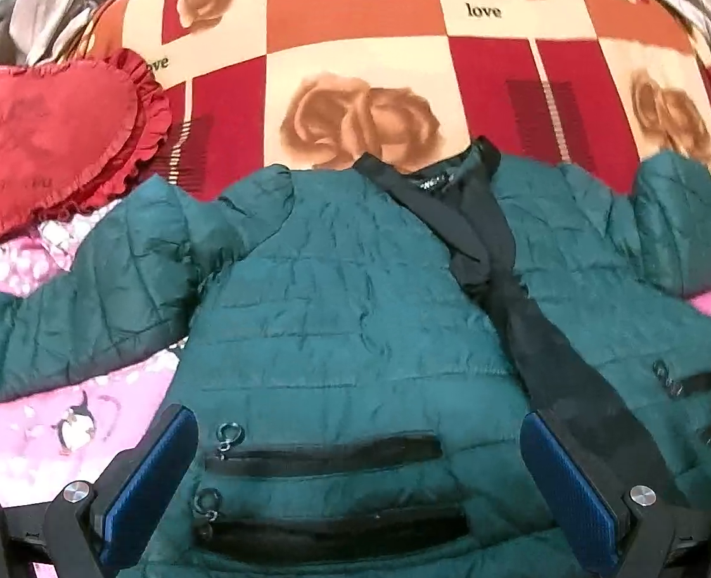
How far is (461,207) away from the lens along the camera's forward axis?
38.3 cm

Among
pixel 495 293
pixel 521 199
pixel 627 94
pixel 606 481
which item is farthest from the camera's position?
pixel 627 94

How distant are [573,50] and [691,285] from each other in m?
0.395

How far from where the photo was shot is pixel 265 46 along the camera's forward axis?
483 millimetres

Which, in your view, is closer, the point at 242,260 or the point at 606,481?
the point at 606,481

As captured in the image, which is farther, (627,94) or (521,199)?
(627,94)

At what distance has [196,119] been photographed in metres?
0.509

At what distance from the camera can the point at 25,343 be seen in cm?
25.8

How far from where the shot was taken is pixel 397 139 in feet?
1.554

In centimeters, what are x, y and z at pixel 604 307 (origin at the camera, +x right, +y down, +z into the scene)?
(19.8, 1.3, 26.5)

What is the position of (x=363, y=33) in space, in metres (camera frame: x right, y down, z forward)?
(0.010, -0.363, 0.469)

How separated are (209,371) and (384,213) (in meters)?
0.241

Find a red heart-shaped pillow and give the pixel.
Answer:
(34, 146)

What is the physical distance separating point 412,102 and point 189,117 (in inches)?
12.92

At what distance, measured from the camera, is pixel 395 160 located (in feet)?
1.555

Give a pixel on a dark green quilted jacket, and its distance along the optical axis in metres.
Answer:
(338,336), 0.245 metres

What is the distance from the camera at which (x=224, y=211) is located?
37.0 centimetres

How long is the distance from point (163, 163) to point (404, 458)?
1.672 feet

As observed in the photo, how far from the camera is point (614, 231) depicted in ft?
1.168
